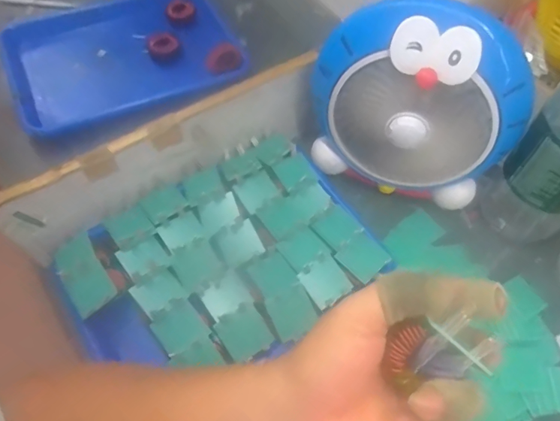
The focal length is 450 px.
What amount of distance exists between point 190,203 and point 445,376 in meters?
0.37

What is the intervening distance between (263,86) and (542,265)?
1.385ft

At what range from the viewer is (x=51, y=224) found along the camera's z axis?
19.64 inches

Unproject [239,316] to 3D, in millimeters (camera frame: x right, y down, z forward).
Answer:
(-41, 108, 462)

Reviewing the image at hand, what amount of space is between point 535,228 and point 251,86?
40.4 cm

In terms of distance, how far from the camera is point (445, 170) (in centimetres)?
52.3

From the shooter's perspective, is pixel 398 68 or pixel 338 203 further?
pixel 338 203

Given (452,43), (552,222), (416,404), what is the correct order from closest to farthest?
(416,404) → (452,43) → (552,222)

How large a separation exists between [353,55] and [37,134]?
0.42 m

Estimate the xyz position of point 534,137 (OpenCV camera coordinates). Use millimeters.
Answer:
(276, -78, 471)

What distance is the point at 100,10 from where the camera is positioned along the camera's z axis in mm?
784

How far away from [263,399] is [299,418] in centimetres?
2.3

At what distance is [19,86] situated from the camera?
2.206ft

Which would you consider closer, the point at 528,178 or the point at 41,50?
the point at 528,178

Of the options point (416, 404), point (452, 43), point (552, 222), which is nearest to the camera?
point (416, 404)

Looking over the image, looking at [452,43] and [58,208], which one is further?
[58,208]

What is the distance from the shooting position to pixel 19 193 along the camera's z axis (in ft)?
1.49

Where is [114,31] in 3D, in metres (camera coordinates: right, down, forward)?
(-0.272, -0.294, 0.765)

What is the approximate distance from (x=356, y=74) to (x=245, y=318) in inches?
11.13

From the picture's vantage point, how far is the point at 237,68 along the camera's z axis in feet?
2.33

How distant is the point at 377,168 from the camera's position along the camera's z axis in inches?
21.59

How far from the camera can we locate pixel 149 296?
0.49 metres

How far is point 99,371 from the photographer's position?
32.6 cm
